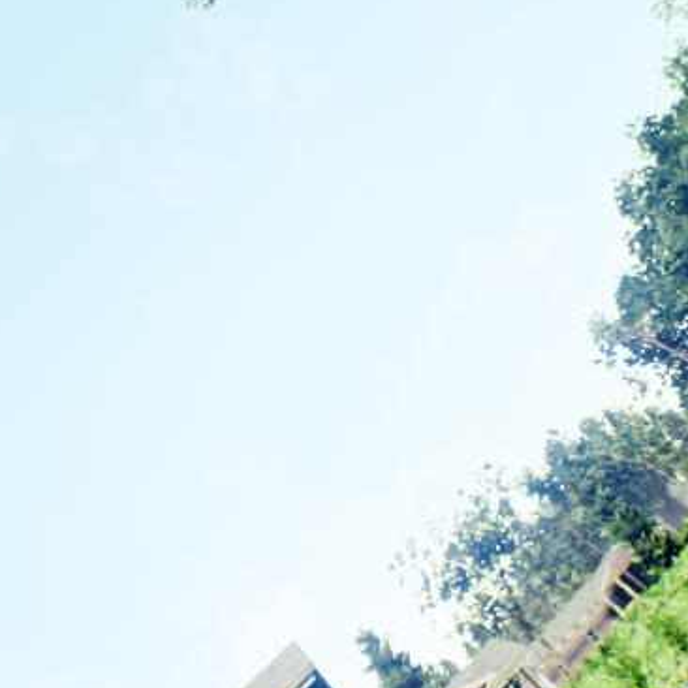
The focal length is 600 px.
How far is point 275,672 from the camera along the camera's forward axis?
1420 centimetres

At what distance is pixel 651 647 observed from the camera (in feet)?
76.5

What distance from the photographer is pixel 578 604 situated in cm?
7297

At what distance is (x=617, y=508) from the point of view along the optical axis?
5849cm

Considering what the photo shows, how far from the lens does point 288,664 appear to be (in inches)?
538

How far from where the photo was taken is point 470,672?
37.6m

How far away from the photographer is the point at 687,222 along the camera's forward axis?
8333 centimetres

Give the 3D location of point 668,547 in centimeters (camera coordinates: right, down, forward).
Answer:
(2906, 1859, 5694)

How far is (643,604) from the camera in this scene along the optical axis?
2957 centimetres

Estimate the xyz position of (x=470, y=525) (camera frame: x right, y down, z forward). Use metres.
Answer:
(9.67, 14.31, 48.10)

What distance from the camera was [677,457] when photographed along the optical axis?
8241 centimetres
